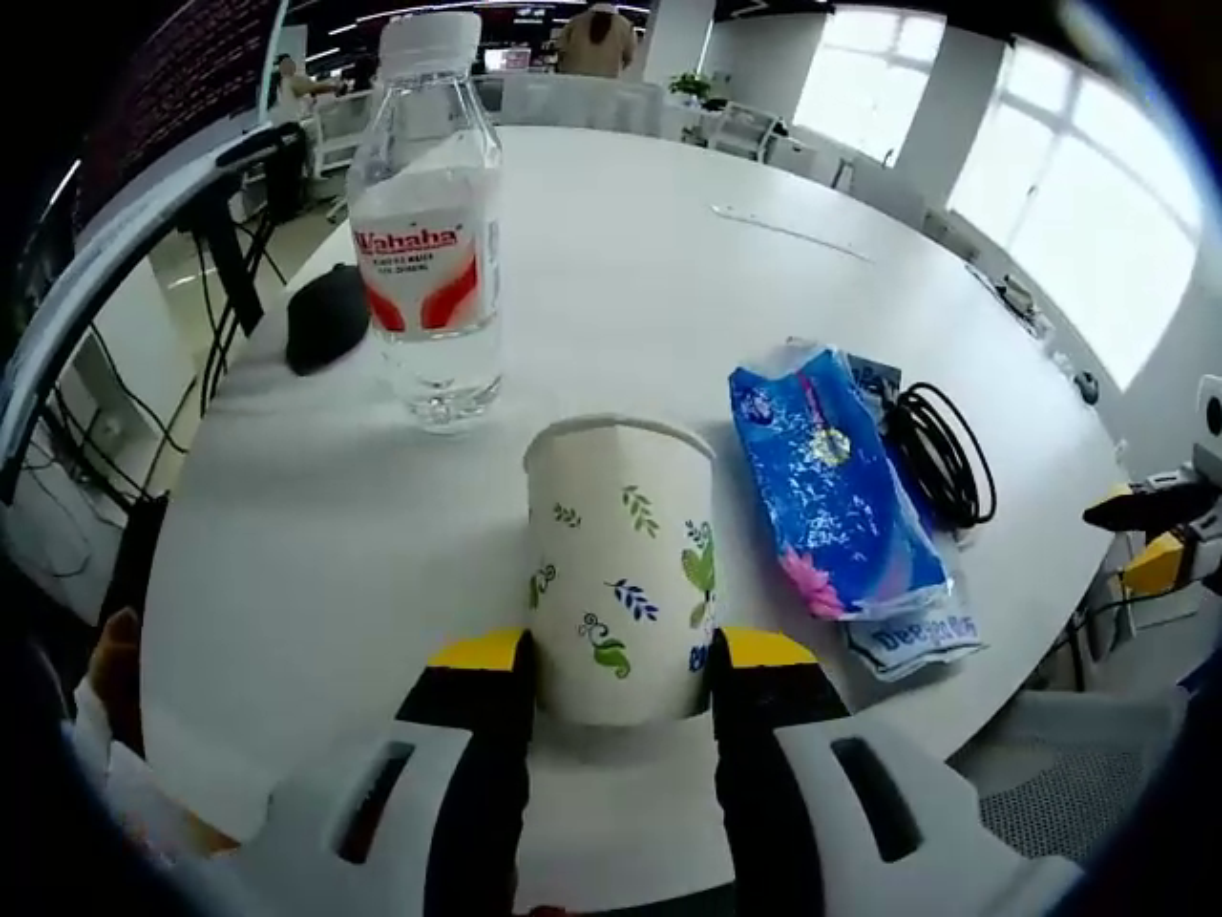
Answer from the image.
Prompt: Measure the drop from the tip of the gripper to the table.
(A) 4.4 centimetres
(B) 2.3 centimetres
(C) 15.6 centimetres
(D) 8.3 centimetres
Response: B

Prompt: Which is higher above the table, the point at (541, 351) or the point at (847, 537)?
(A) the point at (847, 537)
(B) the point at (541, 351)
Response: A

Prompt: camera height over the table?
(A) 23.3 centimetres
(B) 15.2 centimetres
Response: B

